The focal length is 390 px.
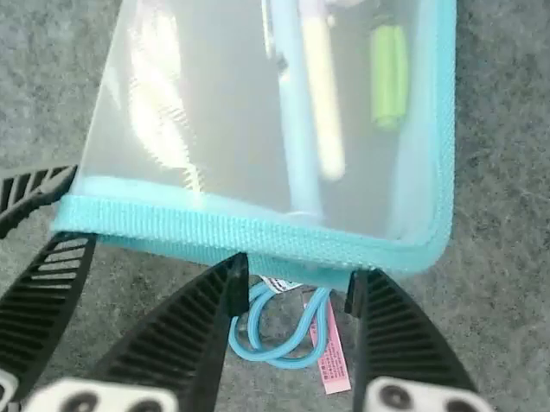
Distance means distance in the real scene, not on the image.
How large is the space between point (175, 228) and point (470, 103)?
6.82 inches

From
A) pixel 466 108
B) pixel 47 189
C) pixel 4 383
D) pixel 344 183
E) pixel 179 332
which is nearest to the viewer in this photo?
pixel 179 332

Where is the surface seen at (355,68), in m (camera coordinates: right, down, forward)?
(0.038, -0.064, 0.182)

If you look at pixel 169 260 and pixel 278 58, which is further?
pixel 169 260

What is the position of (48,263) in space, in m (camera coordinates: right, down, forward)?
(-0.078, 0.020, 0.137)

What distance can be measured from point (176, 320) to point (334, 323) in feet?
0.475

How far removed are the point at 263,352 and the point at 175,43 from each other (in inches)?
7.03

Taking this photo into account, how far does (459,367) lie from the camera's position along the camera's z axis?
0.083 meters

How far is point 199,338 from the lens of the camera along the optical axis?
0.094m

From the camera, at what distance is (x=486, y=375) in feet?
0.807

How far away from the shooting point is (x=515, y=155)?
218mm

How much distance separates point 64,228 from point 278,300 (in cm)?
13.3

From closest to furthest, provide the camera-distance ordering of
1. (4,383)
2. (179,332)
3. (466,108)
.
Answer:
(179,332), (4,383), (466,108)

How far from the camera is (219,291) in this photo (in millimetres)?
111

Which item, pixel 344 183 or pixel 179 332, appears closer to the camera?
pixel 179 332

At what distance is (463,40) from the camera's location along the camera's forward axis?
0.209 m

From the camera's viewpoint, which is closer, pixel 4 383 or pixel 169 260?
pixel 4 383

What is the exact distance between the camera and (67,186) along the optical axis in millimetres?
147

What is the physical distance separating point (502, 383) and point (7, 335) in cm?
27.1

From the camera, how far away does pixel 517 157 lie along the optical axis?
0.218 m

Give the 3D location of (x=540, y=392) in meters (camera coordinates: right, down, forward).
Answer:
(0.173, 0.121, 0.248)

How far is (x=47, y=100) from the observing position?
0.213 metres
